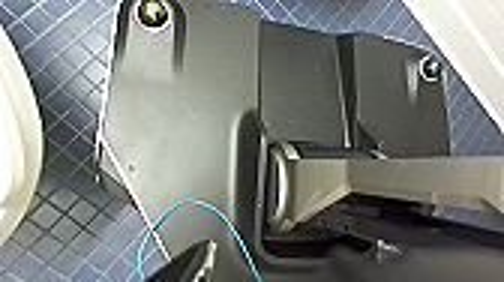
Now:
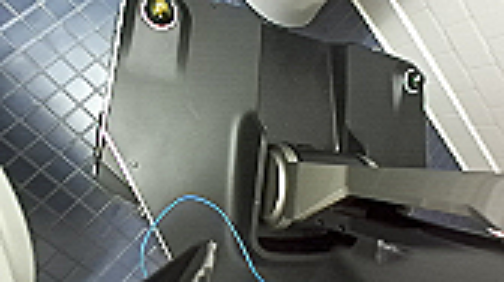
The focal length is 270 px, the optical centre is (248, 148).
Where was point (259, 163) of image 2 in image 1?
[260, 163]
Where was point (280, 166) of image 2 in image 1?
[280, 164]
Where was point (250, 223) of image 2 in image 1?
[253, 227]
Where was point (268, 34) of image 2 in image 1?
[267, 30]
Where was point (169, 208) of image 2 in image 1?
[168, 211]
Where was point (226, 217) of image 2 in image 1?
[227, 220]
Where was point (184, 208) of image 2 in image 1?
[184, 212]
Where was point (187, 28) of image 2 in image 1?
[182, 28]
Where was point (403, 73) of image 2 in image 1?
[418, 61]
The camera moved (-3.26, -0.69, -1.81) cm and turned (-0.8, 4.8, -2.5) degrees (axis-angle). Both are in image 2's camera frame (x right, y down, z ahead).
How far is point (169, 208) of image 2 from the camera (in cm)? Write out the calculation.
In image 1: (168, 211)
Lens distortion: small
With the camera's turn undone = (168, 211) rotated by (0.8, -4.8, 2.5) degrees = (140, 205)
Shift in x = 140 - 169 = -29 px
Pixels from centre = 140 - 248 = -108 px
Depth = (focal length * move right - pixels from centre * move ahead) / shift = (270 * (-3.26) - (-108) * (-1.81)) / (-29) = (-880.2 - 195.48) / (-29) = -1075.68 / (-29) = 37.1 cm
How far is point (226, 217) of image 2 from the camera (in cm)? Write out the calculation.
In image 1: (227, 220)
Lens distortion: small
With the camera's turn undone = (227, 220) rotated by (0.8, -4.8, 2.5) degrees = (201, 215)
Shift in x = 201 - 226 = -25 px
Pixels from centre = 201 - 248 = -47 px
Depth = (focal length * move right - pixels from centre * move ahead) / shift = (270 * (-3.26) - (-47) * (-1.81)) / (-25) = (-880.2 - 85.07) / (-25) = -965.27 / (-25) = 38.6 cm
